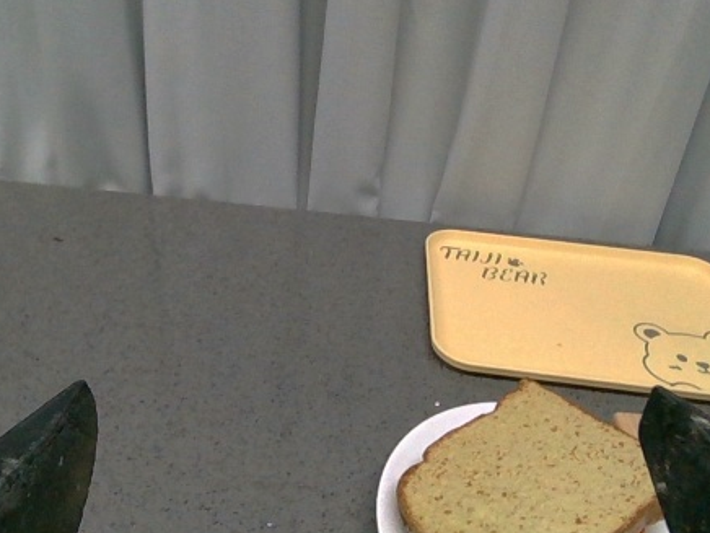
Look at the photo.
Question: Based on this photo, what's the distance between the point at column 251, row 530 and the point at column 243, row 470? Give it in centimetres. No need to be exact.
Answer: ~5 centimetres

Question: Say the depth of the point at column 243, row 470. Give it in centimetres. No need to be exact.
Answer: ~43 centimetres

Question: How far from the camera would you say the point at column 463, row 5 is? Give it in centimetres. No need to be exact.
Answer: ~65 centimetres

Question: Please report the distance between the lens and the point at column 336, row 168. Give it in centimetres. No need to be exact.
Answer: ~73 centimetres

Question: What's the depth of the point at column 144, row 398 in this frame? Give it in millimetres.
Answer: ~474 millimetres

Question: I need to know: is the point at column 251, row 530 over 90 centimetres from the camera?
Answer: nope

